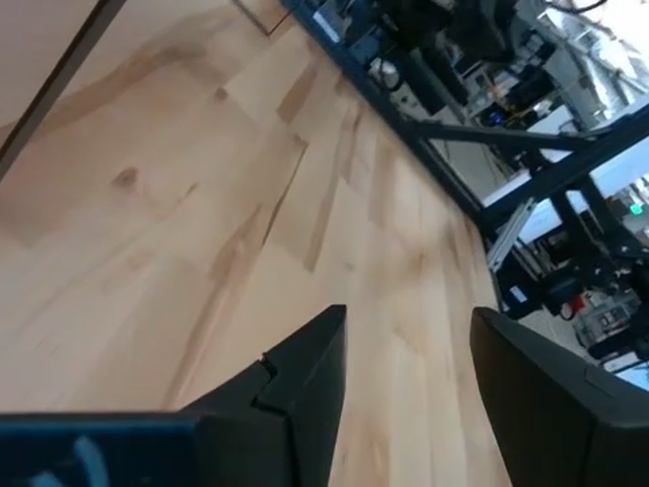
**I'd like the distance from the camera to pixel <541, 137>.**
696 millimetres

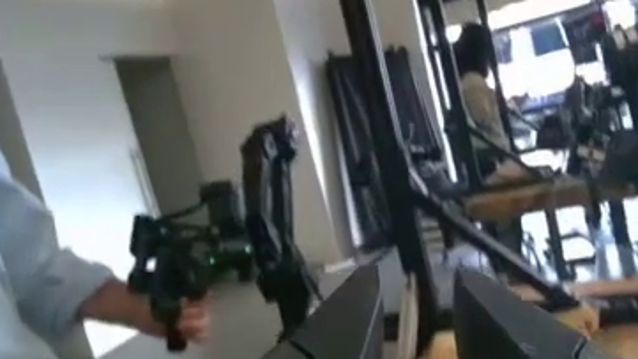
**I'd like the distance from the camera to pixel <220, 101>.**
5125 millimetres

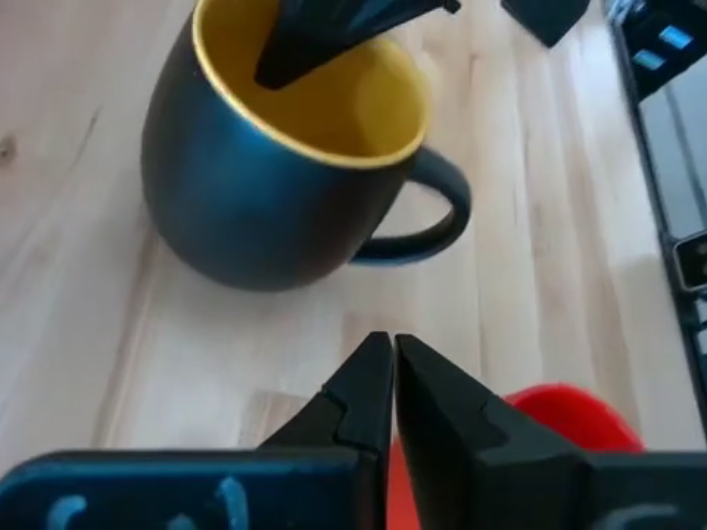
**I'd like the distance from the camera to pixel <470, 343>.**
279 millimetres

